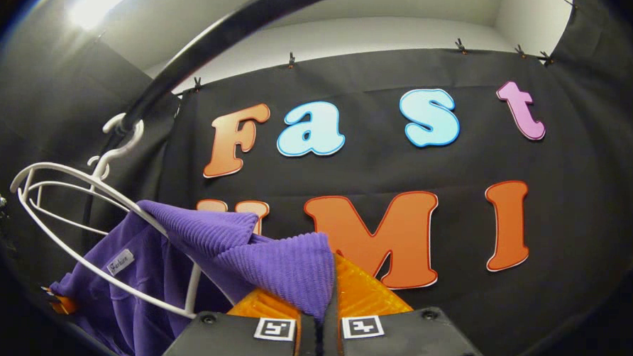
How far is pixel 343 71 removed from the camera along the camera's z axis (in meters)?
0.831

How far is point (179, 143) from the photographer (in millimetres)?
952

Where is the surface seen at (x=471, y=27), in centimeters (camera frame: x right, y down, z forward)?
(136.6, -142.3, 119.5)

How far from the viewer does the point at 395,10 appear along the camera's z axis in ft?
4.519

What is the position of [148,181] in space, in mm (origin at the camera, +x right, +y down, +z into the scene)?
(-770, 43, 846)

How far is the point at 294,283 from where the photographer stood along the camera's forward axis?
102 millimetres

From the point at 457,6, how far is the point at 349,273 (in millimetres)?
2339

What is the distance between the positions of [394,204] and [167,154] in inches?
40.11

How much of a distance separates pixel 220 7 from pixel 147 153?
1642 millimetres

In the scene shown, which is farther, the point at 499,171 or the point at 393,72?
the point at 393,72

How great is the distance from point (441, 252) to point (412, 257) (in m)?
0.080

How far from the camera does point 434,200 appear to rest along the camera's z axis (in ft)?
1.846

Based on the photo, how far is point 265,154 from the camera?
31.13 inches

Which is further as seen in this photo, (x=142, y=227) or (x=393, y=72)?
(x=393, y=72)

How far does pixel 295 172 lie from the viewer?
2.384 ft

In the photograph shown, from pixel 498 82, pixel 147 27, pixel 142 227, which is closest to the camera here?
pixel 142 227

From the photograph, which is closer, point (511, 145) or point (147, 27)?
point (511, 145)

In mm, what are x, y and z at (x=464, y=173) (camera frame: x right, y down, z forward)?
(425, -4, 558)

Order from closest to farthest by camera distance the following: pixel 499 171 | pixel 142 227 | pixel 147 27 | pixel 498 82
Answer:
pixel 142 227, pixel 499 171, pixel 498 82, pixel 147 27

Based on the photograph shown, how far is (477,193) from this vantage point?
528 mm

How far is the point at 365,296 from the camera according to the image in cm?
9.7

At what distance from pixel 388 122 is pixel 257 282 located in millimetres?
694

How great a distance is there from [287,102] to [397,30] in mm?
1288
